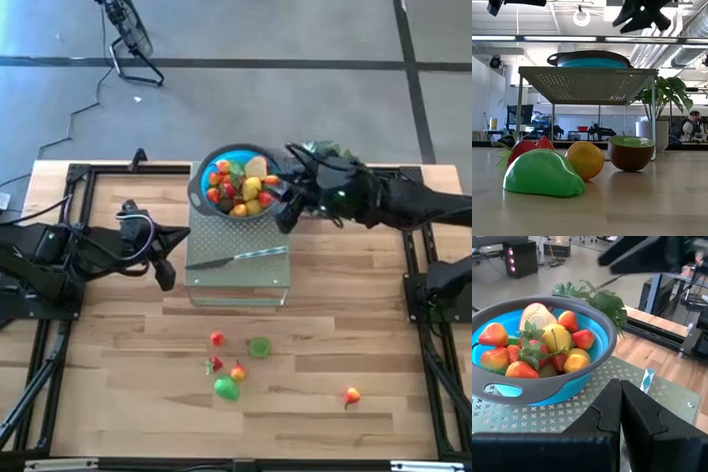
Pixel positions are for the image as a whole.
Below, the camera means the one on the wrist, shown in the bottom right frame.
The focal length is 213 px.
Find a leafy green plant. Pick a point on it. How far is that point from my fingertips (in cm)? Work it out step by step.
Where the fingertips would meet: pixel (618, 392), depth ≈ 11.0 cm
Leafy green plant: pixel (596, 299), depth ≈ 40.7 cm
Ahead = object depth - fingertip depth = 40.7 - 11.0 = 29.7 cm
Right of the fingertips ≈ -1.4 cm
Down from the fingertips ≈ -12.7 cm
Straight-line distance = sqrt(ahead^2 + right^2 + down^2) = sqrt(29.7^2 + (-1.4)^2 + (-12.7)^2) = 32.3 cm
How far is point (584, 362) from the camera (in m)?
0.266
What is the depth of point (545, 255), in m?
4.317
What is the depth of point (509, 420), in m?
0.258
